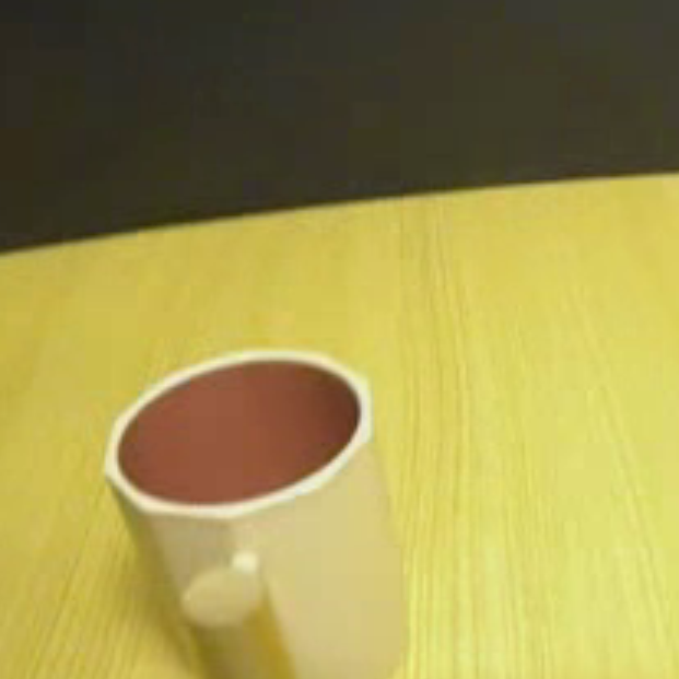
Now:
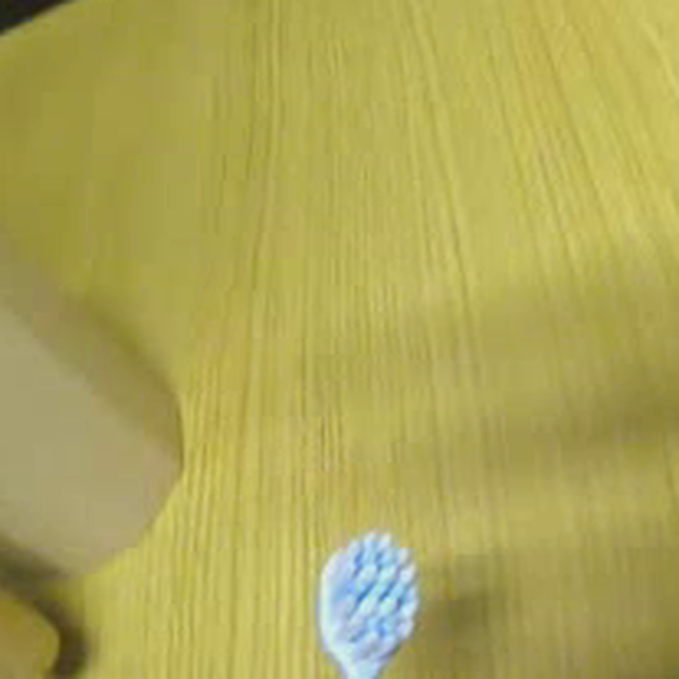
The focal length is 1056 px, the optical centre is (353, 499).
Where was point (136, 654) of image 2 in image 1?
out of view
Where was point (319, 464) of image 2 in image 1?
[532, 668]
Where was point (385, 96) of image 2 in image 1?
[567, 383]
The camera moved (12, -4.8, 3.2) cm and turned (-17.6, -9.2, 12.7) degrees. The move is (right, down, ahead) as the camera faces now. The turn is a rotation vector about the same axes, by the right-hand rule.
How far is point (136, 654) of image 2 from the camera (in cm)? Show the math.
Match in image 1: out of view, so can't triangulate
Estimated depth ≈ 28.0 cm
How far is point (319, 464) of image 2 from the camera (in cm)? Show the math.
Match in image 1: (532, 668)
Lens distortion: too large to triangulate
Estimated depth ≈ 28.6 cm
